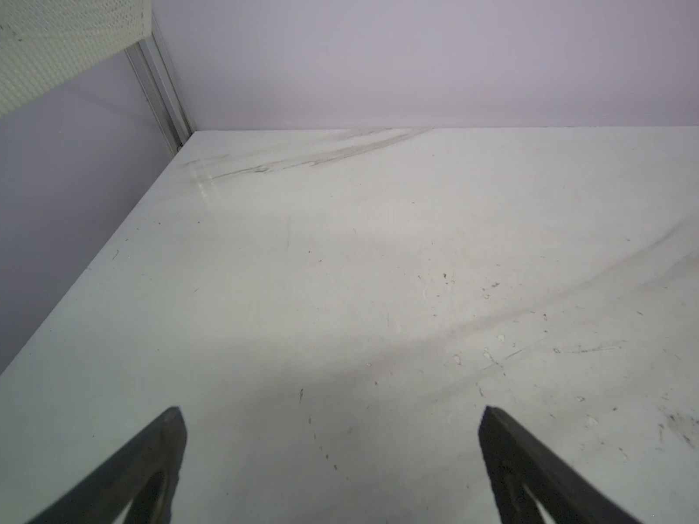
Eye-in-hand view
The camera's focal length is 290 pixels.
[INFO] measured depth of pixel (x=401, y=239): 25.3cm
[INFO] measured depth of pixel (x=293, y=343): 19.7cm
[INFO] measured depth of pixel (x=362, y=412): 16.9cm
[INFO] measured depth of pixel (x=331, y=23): 32.9cm
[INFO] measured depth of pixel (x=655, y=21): 31.1cm
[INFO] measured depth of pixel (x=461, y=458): 15.5cm
